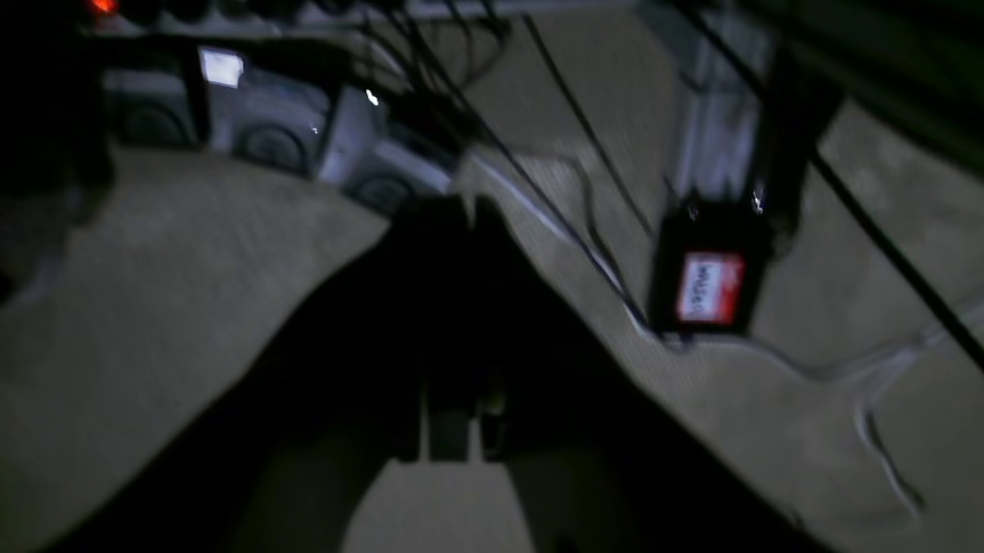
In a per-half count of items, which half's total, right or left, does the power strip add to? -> Left.
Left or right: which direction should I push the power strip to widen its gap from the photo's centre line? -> Left.
